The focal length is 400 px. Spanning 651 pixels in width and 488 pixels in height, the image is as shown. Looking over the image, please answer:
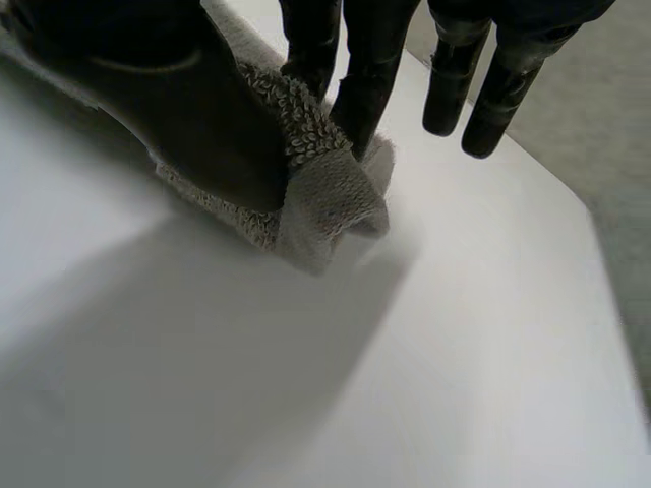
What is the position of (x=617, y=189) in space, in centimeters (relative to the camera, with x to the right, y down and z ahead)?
(43.0, -7.4, 57.7)

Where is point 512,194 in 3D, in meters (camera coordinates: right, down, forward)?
(0.229, -0.055, 0.481)

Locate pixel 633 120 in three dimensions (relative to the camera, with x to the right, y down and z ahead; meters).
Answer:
(0.421, -0.163, 0.537)

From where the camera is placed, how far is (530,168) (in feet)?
1.824

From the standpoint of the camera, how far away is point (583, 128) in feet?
1.855

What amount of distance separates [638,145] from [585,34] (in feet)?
0.553

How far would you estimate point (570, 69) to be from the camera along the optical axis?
1.786 ft

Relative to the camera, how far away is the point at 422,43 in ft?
2.006

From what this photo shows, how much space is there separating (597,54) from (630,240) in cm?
27.5

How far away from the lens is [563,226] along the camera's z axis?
0.499 m

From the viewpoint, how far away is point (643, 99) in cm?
52.3

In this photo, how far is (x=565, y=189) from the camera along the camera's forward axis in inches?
22.44

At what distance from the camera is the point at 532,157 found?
60.9 cm

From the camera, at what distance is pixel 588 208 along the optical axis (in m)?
0.604

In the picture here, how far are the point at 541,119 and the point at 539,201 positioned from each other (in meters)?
0.157

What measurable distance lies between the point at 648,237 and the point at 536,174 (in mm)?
205

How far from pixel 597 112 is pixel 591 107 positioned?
0.036ft
